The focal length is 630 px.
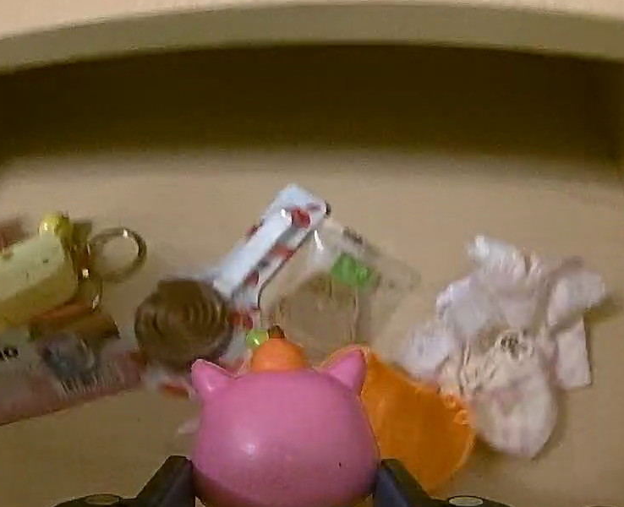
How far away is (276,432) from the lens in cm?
11.8

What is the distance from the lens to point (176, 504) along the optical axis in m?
0.107

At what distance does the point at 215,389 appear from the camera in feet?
0.431

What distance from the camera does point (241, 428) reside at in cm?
11.9

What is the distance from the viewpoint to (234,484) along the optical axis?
0.116 m

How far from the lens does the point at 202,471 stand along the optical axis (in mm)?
119

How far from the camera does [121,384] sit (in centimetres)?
26.5

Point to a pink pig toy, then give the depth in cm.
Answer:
[281,438], 11.7 cm
